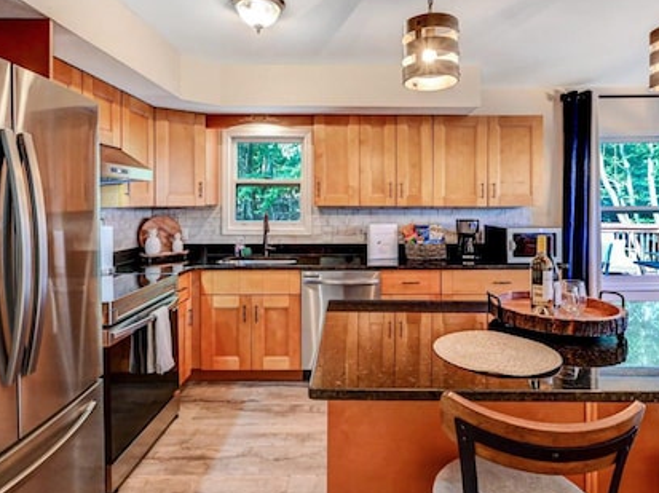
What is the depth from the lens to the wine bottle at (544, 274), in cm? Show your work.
Edge pixels: (542, 234), (542, 314)
Actual size parallel to the image plane ~ 29.5 cm
Apparent size = 314 - 234 = 80 px
Focal length ~ 440 px
Distance = focal length * actual size / apparent size = 440 * 29.5 / 80 = 162.2 cm
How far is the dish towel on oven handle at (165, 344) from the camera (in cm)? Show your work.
Edge pixels: (160, 307), (165, 372)
Actual size parallel to the image plane ~ 38.0 cm
Apparent size = sqrt((165 - 160)**2 + (372 - 307)**2) = 65 px
Distance = focal length * actual size / apparent size = 440 * 38.0 / 65 = 257.2 cm
